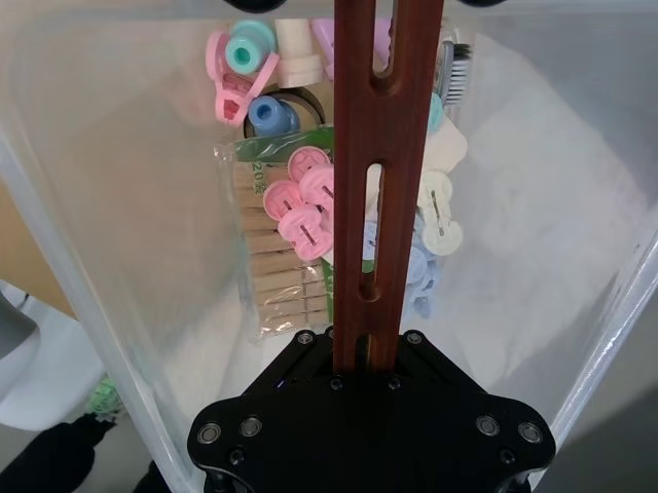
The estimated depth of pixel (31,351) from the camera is 48 centimeters.
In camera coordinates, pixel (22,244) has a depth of 41 centimeters.
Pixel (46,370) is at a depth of 59 centimeters.
